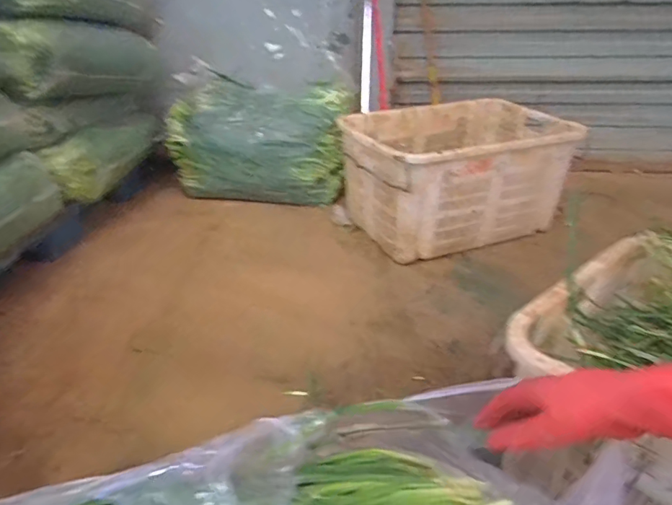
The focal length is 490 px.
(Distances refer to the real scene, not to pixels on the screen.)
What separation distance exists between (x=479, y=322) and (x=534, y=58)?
1241 mm

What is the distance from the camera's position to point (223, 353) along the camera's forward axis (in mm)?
1117

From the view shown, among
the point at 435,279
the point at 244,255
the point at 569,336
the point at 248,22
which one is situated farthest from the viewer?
the point at 248,22

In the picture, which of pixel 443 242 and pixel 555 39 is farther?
pixel 555 39

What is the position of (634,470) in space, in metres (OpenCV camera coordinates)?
(0.342, 0.250, 0.567)

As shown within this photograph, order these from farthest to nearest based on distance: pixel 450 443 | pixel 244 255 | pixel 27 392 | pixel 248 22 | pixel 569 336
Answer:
pixel 248 22 > pixel 244 255 > pixel 27 392 > pixel 569 336 > pixel 450 443

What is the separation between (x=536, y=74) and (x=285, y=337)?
145.8 centimetres

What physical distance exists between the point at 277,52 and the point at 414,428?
1.605 m

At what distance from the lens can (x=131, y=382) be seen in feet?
3.350

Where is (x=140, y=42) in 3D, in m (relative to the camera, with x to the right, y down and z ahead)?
(-0.663, -0.712, 1.681)

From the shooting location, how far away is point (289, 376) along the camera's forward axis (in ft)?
3.490

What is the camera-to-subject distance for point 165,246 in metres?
1.561

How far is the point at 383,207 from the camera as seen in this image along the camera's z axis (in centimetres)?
139.7

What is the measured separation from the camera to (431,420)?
556 mm

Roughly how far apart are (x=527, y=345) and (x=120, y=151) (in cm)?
133.7

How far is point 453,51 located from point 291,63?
594 mm

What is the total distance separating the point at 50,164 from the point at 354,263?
2.933 ft

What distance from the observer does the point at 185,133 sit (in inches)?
66.37

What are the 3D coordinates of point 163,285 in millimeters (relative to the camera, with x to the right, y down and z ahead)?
(-487, 93, 1395)

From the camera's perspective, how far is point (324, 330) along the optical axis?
1.208 meters

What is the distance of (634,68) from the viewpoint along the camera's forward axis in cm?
190.6

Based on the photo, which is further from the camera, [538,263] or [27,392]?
[538,263]
